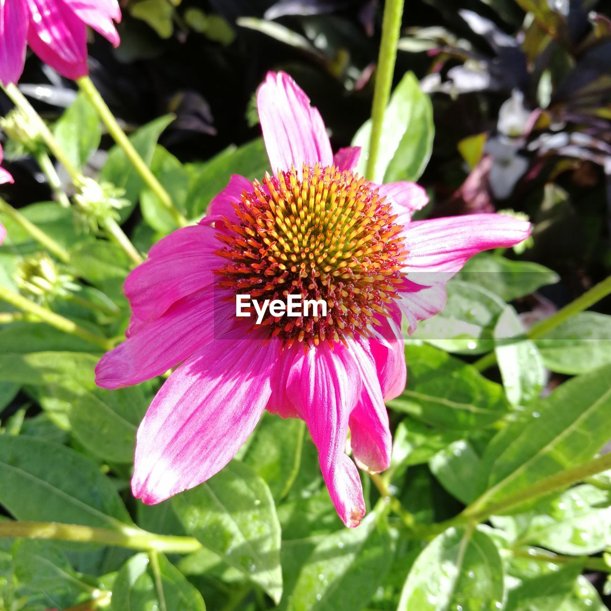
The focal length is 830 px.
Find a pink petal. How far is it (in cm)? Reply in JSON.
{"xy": [328, 421], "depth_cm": 15.1}
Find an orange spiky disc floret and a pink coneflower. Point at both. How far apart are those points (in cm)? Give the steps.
Orange spiky disc floret: at (315, 252), depth ~ 16.4 cm
Pink coneflower: at (288, 353), depth ~ 16.4 cm
Gap in the image plane ~ 2.1 cm
Depth gap = 16.4 - 16.4 = 0.0 cm
Straight-line distance = sqrt(gap in the image plane**2 + depth gap**2) = sqrt(2.1**2 + 0.0**2) = 2.1 cm
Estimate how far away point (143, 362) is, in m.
0.156
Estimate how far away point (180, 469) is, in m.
0.148
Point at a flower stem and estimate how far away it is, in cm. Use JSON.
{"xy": [129, 148], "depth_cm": 19.4}
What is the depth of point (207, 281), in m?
0.168
